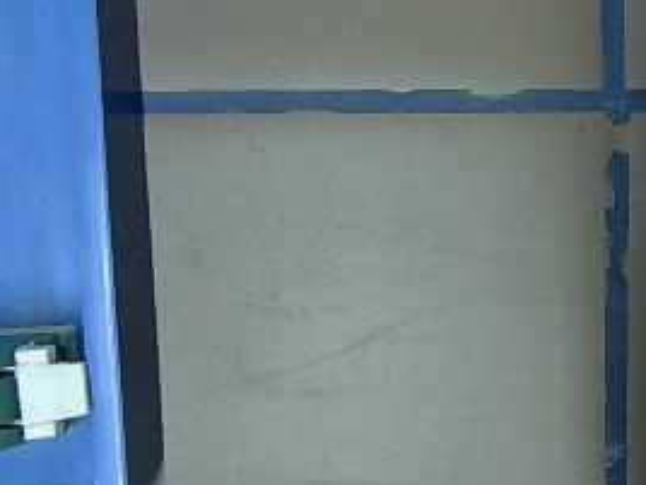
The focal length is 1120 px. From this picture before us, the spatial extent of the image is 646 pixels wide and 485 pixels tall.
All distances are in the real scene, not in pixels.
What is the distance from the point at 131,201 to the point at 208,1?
9.5cm

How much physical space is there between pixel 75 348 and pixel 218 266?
0.070 m

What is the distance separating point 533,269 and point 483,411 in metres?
0.068

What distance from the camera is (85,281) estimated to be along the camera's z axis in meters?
0.492

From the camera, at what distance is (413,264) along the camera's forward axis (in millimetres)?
494

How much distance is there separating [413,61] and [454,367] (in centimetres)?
13.6

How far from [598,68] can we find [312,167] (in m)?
0.132

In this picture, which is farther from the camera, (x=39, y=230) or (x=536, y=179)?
(x=39, y=230)

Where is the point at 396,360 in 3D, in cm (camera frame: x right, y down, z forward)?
(3.3, 5.2, 50.2)

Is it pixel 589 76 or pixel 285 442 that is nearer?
pixel 589 76

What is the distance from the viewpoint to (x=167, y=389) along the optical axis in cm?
52.4

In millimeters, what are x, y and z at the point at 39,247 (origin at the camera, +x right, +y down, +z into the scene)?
(-124, 1, 523)

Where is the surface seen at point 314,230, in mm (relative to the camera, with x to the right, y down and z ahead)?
(-3, -5, 500)

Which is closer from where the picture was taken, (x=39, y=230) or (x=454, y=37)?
(x=454, y=37)

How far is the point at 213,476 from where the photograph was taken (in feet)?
1.725

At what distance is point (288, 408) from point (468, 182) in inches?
5.14

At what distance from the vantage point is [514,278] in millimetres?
486

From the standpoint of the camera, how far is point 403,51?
481mm

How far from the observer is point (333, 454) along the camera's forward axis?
51.4 cm

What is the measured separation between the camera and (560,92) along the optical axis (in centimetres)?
47.0

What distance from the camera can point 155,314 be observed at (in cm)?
52.0
